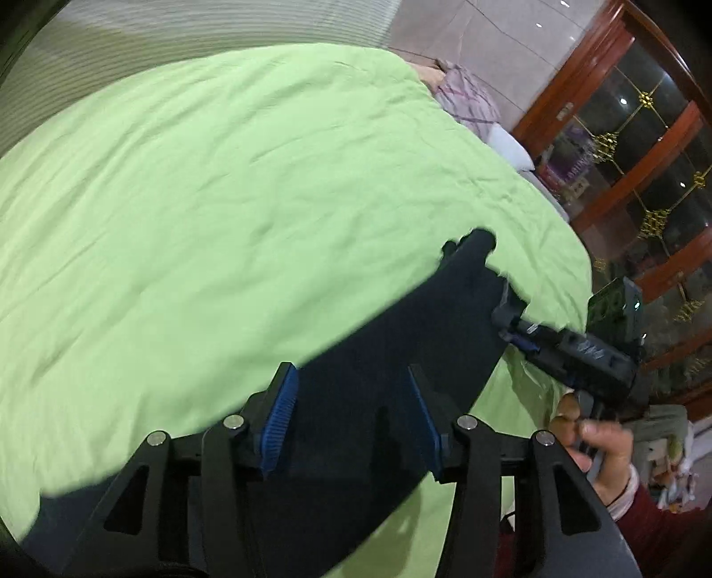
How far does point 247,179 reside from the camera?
0.724ft

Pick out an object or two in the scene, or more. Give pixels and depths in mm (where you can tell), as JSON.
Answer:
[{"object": "green bed cover", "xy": [222, 213], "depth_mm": 201}, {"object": "plaid pillow", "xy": [467, 98], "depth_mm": 858}, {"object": "wooden glass cabinet", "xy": [645, 177]}]

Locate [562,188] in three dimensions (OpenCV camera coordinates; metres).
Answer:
(1.732, -0.899, 1.608)

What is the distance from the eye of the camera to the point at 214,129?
0.226 metres

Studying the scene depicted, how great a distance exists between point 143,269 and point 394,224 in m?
0.224

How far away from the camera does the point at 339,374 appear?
15.0 centimetres

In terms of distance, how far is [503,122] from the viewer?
4.244 ft

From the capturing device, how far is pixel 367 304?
0.710 ft

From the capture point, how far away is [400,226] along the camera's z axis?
0.258 metres

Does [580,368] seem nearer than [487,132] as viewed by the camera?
Yes

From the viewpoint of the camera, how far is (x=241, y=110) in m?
0.247

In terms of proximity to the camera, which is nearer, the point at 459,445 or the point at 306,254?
the point at 459,445

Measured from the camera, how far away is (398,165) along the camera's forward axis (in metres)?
0.296

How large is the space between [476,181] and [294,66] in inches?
12.71

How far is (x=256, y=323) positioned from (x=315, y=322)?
0.042m

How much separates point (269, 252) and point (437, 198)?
0.199 metres

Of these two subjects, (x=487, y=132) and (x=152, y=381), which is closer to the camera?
(x=152, y=381)

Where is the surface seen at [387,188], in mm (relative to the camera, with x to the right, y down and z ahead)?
(41, -117, 274)
